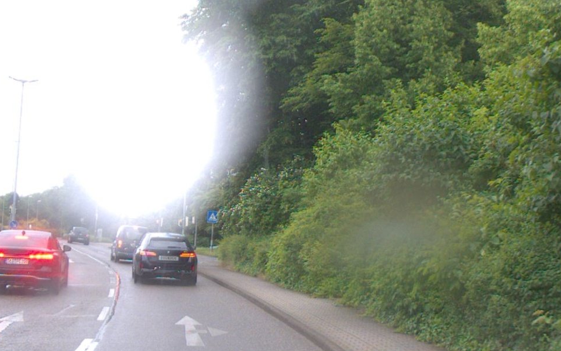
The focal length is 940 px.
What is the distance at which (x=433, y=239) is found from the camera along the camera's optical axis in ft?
42.9

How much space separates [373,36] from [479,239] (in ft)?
67.8

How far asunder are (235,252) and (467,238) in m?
30.8

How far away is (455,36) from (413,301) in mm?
25302

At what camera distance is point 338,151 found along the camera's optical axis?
97.7 ft

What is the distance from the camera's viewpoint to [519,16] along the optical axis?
2364 centimetres

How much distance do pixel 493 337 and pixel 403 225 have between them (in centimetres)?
435

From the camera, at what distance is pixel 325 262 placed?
23889 mm

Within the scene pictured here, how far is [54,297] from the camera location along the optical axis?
20.9 metres

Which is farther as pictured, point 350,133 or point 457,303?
point 350,133

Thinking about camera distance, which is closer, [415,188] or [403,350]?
[403,350]

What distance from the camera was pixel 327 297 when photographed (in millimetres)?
22350

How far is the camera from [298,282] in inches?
1049

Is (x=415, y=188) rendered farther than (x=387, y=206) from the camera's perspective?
No

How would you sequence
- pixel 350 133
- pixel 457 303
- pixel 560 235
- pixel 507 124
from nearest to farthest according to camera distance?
pixel 560 235 → pixel 457 303 → pixel 507 124 → pixel 350 133

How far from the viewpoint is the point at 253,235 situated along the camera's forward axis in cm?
4066

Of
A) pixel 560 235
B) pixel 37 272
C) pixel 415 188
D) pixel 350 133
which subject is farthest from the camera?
pixel 350 133

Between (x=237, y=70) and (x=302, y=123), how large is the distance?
4358 millimetres

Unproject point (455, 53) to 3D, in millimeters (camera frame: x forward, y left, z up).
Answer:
(32048, -5898, 3889)

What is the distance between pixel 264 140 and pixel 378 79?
13.2 m

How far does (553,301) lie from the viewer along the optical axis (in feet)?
31.9

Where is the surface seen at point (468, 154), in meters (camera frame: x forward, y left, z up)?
(15.38, -3.04, 0.32)

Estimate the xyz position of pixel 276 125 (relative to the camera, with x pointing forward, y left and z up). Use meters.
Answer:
(46.08, 0.19, 2.32)
